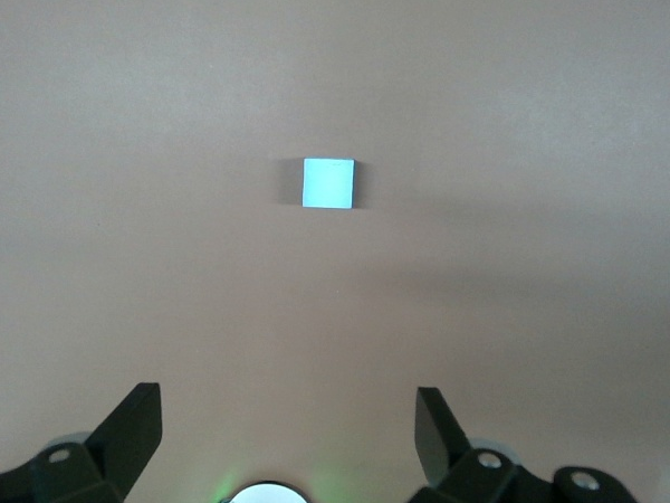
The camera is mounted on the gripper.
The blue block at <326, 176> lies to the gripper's right.
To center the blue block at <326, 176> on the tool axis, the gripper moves 2 centimetres to the right and 12 centimetres up.
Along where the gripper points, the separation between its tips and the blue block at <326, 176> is 37 centimetres.
